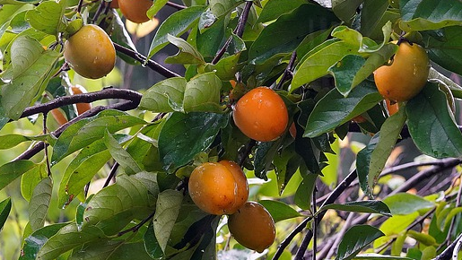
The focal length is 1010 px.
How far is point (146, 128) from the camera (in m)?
1.21
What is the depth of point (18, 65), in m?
1.15
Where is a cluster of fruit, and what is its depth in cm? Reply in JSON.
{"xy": [231, 203], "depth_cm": 107.7}
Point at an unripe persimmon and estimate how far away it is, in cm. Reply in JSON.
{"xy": [404, 73], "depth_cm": 96.3}
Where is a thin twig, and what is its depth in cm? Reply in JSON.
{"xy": [63, 127], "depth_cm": 129.8}
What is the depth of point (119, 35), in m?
1.53
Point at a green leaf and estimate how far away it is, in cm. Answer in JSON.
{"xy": [91, 132], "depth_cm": 115.2}
